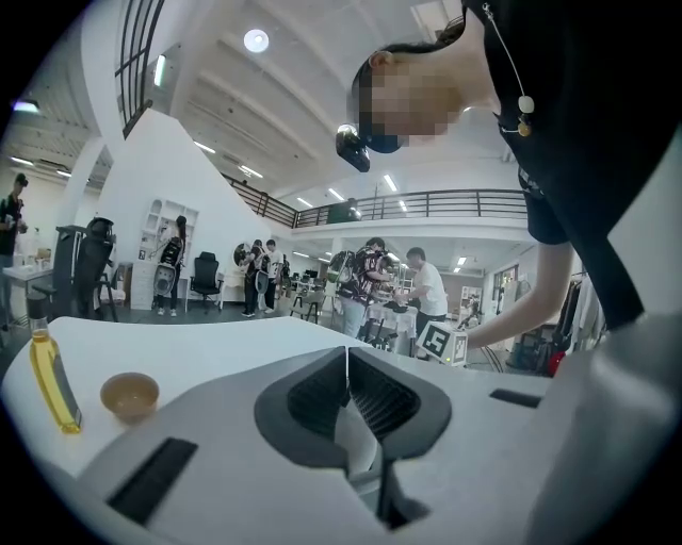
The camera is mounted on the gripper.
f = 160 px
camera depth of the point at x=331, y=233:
175in
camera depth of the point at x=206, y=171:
86in
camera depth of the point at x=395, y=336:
66in
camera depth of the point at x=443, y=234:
118in
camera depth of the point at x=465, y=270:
176in
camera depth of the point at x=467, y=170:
113in
